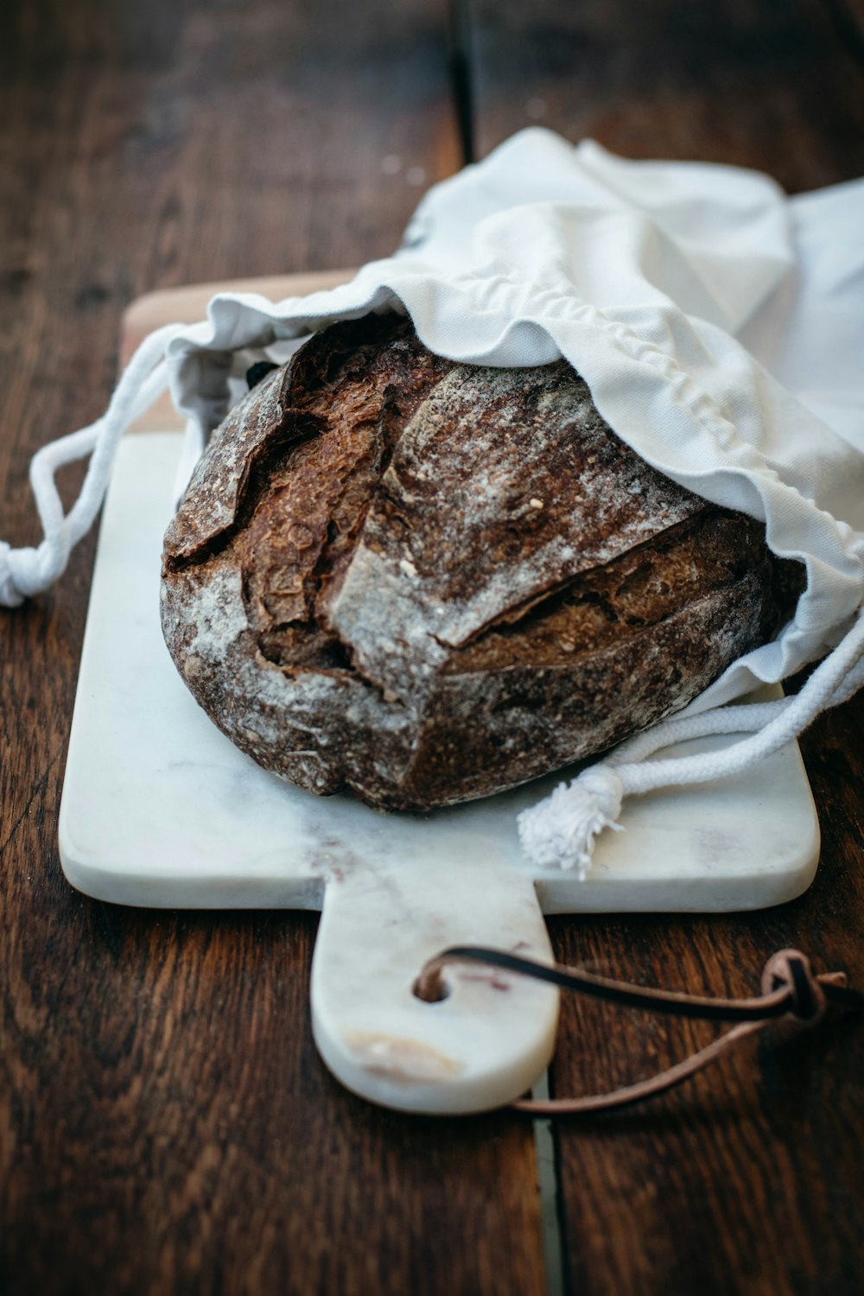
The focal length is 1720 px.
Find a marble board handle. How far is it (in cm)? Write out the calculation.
Position in the image: (454, 1026)
Edges: (384, 866), (479, 1109)
Size in pixels = sqrt((479 - 384)^2 + (1109 - 866)^2) = 261 px
True size: about 8.0 cm
Depth = focal length * true size / size in pixels = 1720 * 8.0 / 261 = 52.7 cm
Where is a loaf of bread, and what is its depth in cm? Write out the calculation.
Position in the image: (447, 574)
Edges: (168, 549), (789, 606)
Size in pixels = sqrt((789 - 168)^2 + (606 - 549)^2) = 624 px
True size: about 20.6 cm
Depth = focal length * true size / size in pixels = 1720 * 20.6 / 624 = 56.8 cm
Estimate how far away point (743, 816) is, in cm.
58.5
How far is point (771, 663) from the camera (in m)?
0.60
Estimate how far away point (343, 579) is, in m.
0.56
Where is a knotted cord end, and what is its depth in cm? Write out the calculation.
Position in the image: (573, 819)
Edges: (531, 860), (618, 775)
Size in pixels = sqrt((618 - 531)^2 + (860 - 775)^2) = 122 px
True size: about 4.0 cm
Depth = focal length * true size / size in pixels = 1720 * 4.0 / 122 = 56.4 cm
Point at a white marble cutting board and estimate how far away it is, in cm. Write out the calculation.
Position in the image: (365, 858)
Edges: (75, 723), (785, 899)
Size in pixels = sqrt((785 - 75)^2 + (899 - 723)^2) = 731 px
True size: about 24.3 cm
Depth = focal length * true size / size in pixels = 1720 * 24.3 / 731 = 57.2 cm
